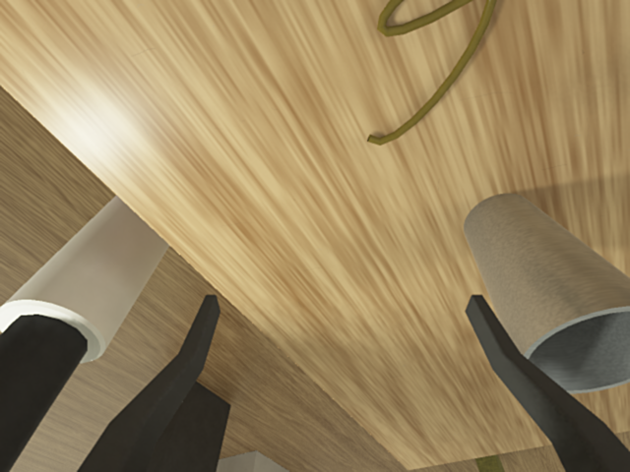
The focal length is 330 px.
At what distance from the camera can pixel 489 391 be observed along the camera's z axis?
0.370 metres

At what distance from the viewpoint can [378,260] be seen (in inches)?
10.20

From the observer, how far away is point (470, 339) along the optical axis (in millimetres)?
315

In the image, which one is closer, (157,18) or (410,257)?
(157,18)

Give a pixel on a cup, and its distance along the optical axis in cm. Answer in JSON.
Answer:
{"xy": [552, 294], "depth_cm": 14.7}

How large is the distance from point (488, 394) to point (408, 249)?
0.802ft

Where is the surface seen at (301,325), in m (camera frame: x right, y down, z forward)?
(-0.012, 0.085, 0.309)

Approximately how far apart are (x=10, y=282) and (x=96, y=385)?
2.821 ft

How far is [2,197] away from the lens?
3.939 ft

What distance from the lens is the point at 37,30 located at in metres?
0.172

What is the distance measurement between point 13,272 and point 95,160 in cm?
169.6

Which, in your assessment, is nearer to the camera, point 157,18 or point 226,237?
point 157,18

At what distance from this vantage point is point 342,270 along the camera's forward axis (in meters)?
0.267

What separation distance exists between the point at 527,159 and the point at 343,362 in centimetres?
24.8

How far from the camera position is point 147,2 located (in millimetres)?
163

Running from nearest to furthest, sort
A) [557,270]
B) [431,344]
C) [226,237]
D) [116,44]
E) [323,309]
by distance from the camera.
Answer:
[557,270] < [116,44] < [226,237] < [323,309] < [431,344]

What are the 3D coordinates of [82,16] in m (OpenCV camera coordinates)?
(-0.118, -0.112, 0.167)

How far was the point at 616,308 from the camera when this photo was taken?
13.0cm
